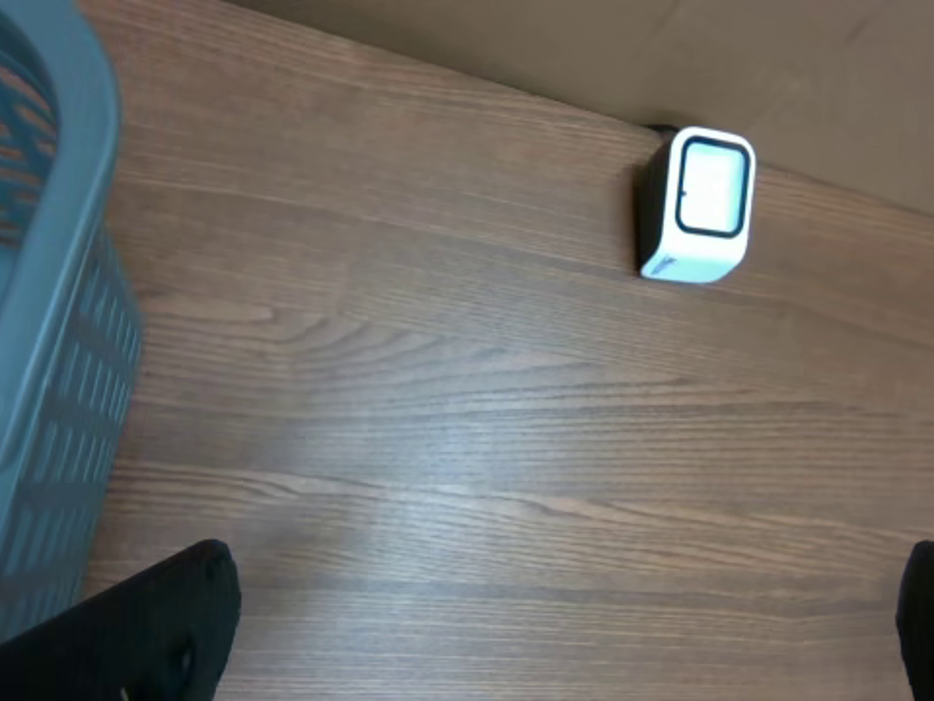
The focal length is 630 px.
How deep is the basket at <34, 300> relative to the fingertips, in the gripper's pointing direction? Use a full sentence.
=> To be level with the basket at <34, 300>, the gripper must still advance 4.4 in.
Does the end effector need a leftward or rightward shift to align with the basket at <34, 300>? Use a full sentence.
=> To center on the basket at <34, 300>, the arm must translate left.
